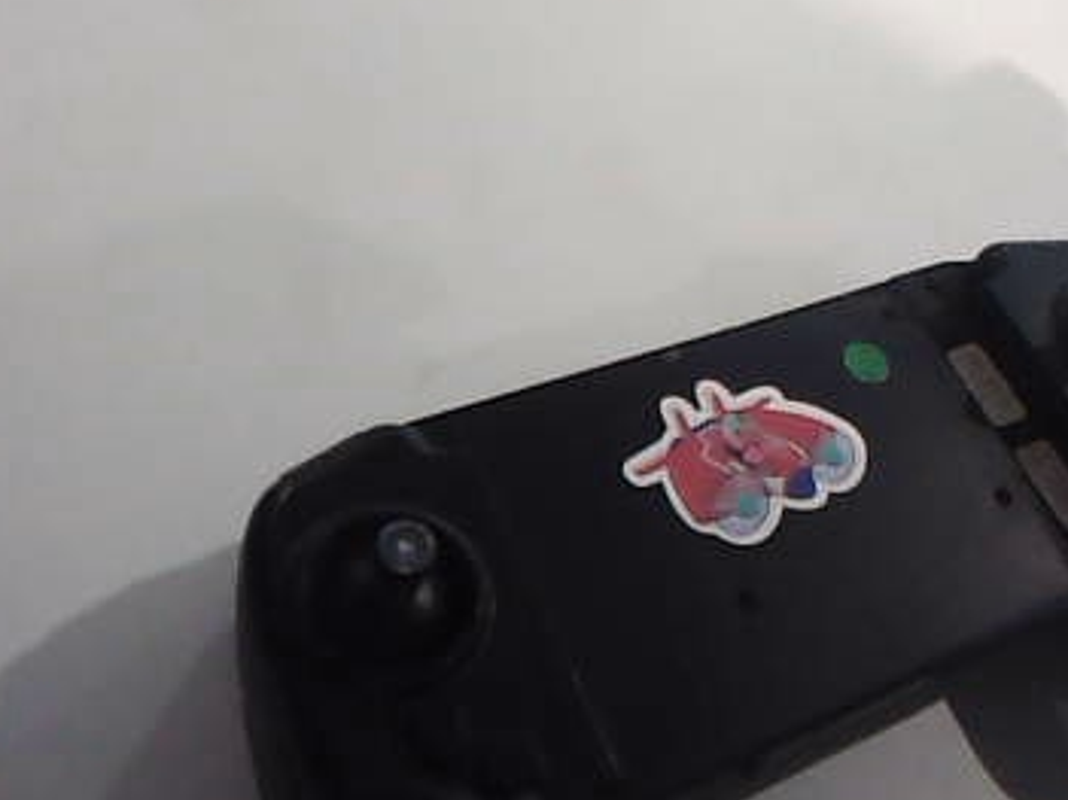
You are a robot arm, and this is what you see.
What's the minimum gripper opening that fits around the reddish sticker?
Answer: The width across the reddish sticker works out to 0.035 m.
